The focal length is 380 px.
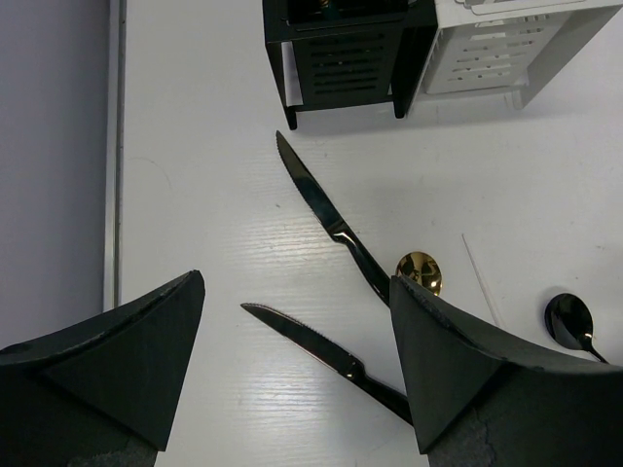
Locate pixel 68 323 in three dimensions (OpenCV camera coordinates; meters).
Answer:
(-0.217, 0.079, 0.340)

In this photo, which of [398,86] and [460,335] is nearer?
[460,335]

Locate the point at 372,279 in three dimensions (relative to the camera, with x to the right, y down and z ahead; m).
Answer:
(0.054, 0.038, 0.333)

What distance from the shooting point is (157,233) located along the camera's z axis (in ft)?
1.182

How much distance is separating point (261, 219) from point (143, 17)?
0.253 m

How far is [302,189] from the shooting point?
351 millimetres

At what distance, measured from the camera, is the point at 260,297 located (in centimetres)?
34.4

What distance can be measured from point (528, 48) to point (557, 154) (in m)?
0.113

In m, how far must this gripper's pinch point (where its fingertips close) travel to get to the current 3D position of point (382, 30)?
0.175

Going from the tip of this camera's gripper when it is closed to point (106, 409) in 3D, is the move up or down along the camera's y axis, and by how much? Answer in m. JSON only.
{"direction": "down", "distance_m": 0.020}

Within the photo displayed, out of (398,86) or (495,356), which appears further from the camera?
(398,86)

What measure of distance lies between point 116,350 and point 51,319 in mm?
300

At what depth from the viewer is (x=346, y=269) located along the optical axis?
341 millimetres

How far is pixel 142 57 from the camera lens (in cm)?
38.7

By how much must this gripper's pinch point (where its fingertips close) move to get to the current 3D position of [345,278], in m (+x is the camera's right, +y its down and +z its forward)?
(0.037, 0.020, 0.191)

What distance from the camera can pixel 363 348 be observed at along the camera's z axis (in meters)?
0.330

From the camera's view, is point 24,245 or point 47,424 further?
point 24,245

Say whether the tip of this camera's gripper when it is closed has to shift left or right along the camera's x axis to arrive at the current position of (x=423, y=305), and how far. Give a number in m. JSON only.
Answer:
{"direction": "right", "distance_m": 0.039}

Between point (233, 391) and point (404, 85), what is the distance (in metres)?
0.300

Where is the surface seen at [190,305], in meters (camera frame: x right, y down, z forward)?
(-0.043, 0.025, 0.136)

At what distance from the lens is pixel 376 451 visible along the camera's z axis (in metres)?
0.318

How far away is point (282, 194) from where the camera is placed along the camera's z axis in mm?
355

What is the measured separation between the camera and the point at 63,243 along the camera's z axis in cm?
34.1

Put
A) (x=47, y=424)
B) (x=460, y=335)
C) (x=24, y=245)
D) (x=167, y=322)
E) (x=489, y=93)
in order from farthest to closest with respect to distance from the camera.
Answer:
(x=489, y=93)
(x=24, y=245)
(x=167, y=322)
(x=460, y=335)
(x=47, y=424)

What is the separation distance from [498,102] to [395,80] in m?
0.107

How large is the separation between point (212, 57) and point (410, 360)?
36.3 centimetres

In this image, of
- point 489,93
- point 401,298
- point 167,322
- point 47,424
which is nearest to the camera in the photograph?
point 47,424
